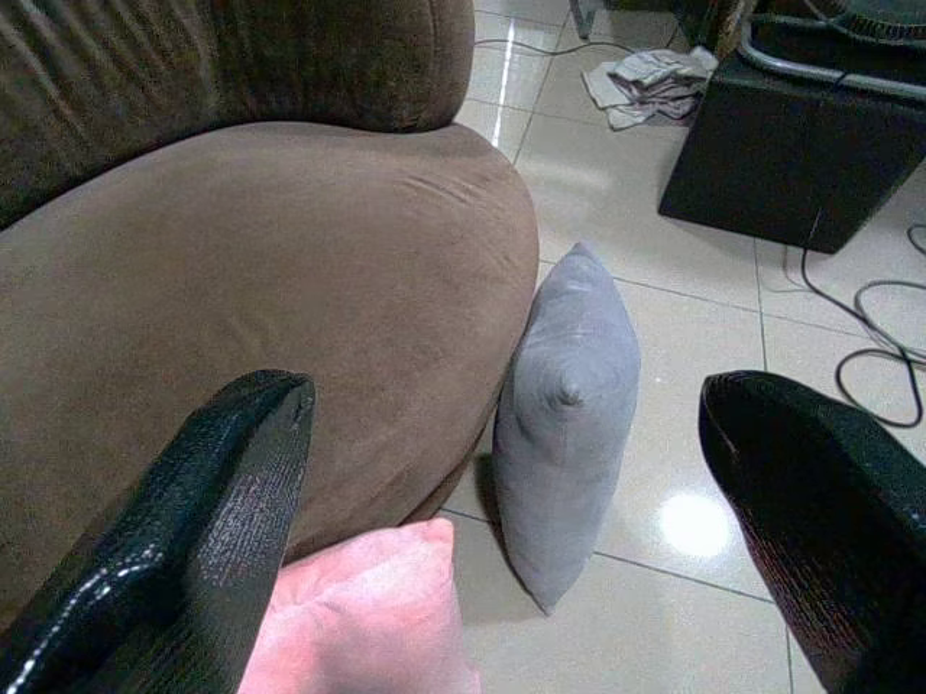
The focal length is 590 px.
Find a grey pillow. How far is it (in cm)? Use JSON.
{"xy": [572, 412], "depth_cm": 53.1}
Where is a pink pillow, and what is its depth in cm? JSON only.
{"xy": [369, 615], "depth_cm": 43.9}
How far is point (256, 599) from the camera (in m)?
0.079
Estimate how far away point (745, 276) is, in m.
1.158
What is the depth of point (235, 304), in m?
0.531
